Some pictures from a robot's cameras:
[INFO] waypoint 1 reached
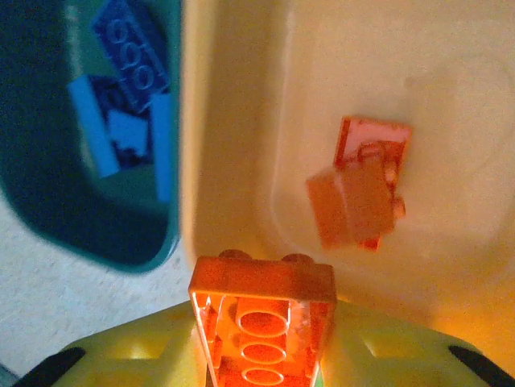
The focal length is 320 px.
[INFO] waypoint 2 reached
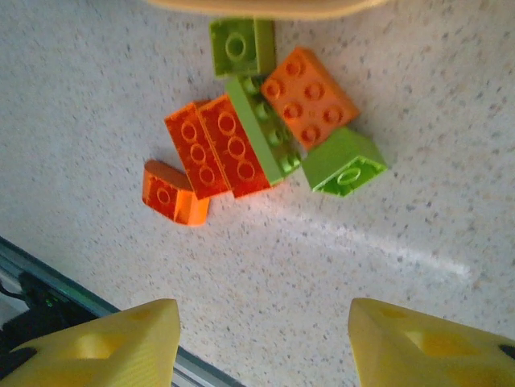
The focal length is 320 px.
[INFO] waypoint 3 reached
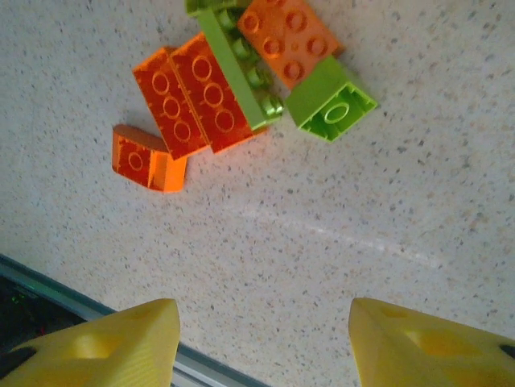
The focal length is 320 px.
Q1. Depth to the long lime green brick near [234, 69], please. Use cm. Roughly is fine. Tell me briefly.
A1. Looks like 16 cm.

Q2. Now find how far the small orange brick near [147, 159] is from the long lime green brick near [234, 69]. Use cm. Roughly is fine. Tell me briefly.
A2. About 10 cm, straight-line.

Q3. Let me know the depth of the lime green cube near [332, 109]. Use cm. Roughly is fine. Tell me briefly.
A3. Its depth is about 15 cm.

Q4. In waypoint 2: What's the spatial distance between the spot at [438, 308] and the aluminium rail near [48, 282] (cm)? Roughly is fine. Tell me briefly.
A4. Roughly 50 cm in a straight line.

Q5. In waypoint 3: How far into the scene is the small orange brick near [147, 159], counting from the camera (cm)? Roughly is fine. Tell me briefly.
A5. It's 22 cm away.

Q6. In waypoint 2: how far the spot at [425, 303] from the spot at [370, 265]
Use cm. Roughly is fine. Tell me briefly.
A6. I get 4 cm.

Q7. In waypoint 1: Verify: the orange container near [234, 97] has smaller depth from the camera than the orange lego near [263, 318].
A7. no

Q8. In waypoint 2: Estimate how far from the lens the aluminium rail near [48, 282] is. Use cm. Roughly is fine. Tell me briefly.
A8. I'd say 46 cm.

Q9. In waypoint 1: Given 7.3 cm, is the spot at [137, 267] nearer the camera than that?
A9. no

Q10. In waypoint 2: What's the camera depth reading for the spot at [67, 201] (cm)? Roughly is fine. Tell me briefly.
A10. It's roughly 36 cm from the lens.

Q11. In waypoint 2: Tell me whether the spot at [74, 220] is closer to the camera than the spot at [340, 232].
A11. no

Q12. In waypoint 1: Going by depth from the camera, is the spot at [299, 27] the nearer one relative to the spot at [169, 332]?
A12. no

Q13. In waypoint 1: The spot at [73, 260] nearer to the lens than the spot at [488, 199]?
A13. no

